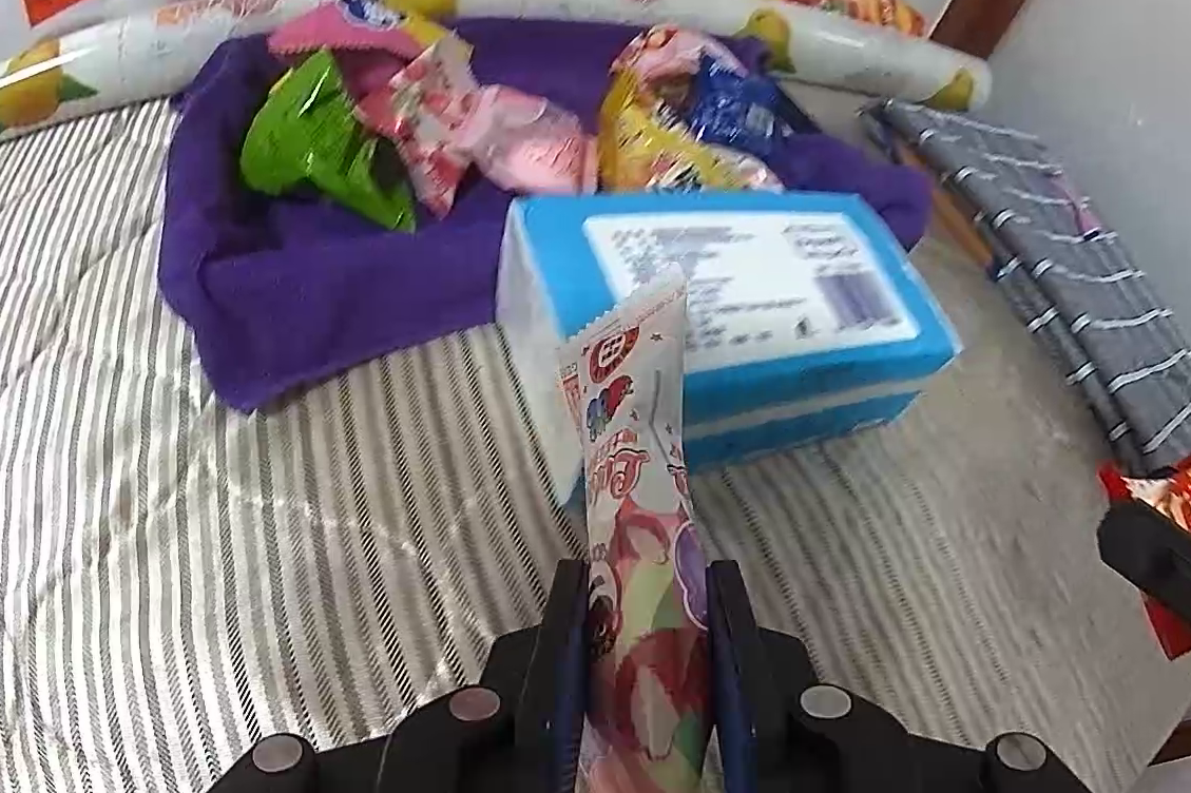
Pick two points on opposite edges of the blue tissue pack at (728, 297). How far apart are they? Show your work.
Real size ≈ 9.7 cm
Endpoints: (724, 192), (735, 459)
Size in pixels = √((735 - 724)² + (459 - 192)²) = 267 px
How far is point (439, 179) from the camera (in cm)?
25.9
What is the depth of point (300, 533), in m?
0.18
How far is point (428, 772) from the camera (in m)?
0.06
